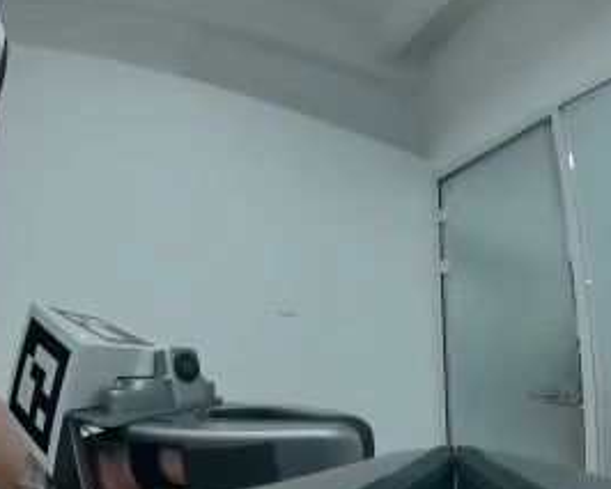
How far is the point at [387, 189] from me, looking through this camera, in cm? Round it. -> 212 cm
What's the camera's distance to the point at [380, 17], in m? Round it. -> 2.46 m
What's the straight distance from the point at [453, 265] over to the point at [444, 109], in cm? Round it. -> 122 cm
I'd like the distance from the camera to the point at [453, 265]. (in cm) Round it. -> 195 cm
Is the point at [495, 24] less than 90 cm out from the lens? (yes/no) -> no
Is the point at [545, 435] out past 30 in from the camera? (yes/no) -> yes
